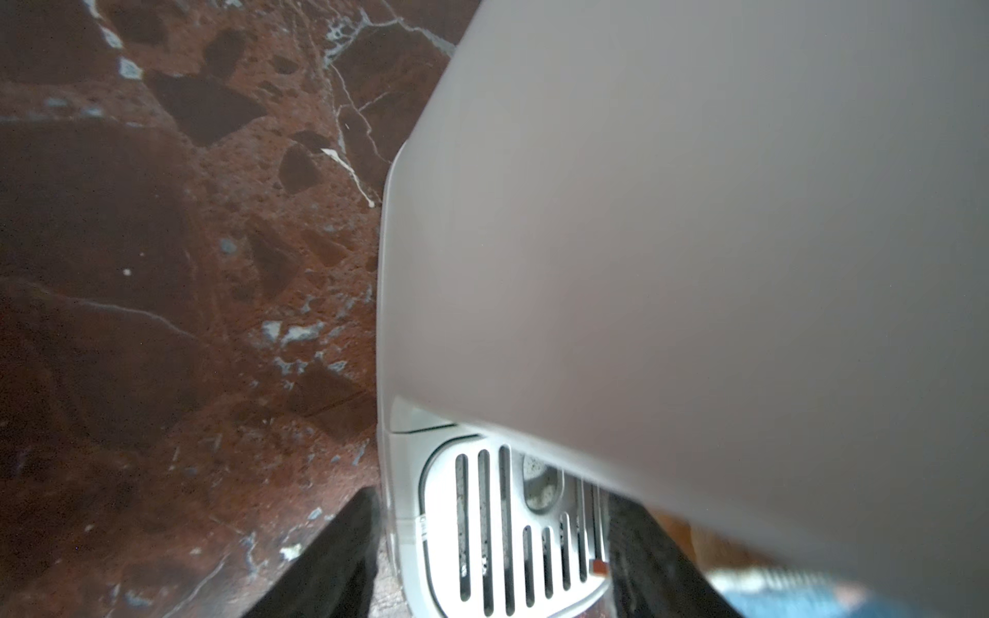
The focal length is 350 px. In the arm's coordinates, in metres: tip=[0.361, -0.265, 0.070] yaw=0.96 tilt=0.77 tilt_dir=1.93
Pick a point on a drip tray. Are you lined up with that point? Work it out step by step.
Drip tray: pixel (513, 526)
Spot straight below the gripper: (432, 459)
Error right in the image ≈ 0.035 m
Error up in the image ≈ -0.029 m
Image right, in the arm's axes = (cos(yaw), sin(yaw)) = (cos(0.96), sin(0.96)) = (0.574, 0.819)
Image up, in the arm's axes = (-sin(yaw), cos(yaw)) = (-0.819, 0.574)
Move = error right × image right + error up × image up = 0.035 × (0.574, 0.819) + (-0.029) × (-0.819, 0.574) = (0.044, 0.012) m
New position = tip + move = (0.361, -0.265) + (0.044, 0.012) = (0.405, -0.253) m
Distance to move = √(0.044² + 0.012²) = 0.046 m
Lined up (within 0.02 m)? 0.046 ≥ 0.02, so no
